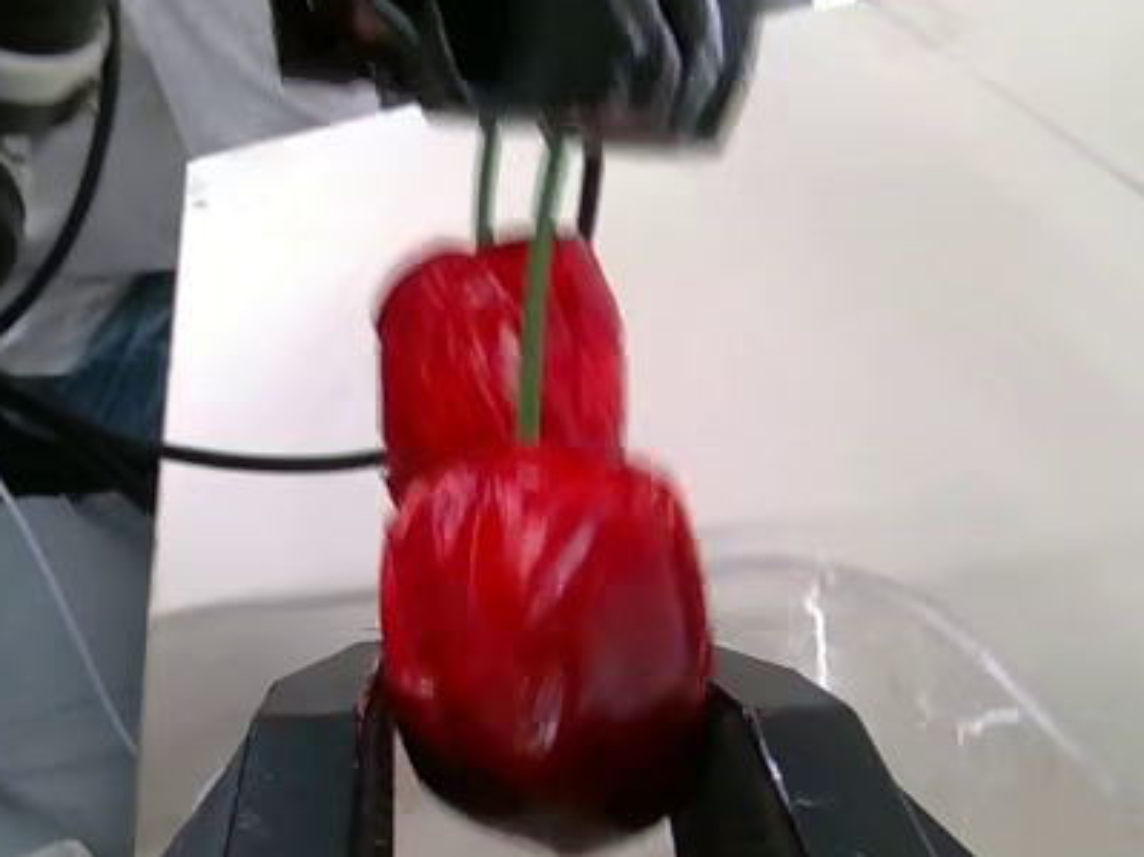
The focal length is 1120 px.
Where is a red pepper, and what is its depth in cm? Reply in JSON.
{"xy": [546, 600], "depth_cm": 7.6}
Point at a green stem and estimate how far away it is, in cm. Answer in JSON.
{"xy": [557, 147], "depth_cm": 9.0}
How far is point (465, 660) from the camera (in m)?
0.08
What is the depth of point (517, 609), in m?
0.08
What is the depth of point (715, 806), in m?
0.08
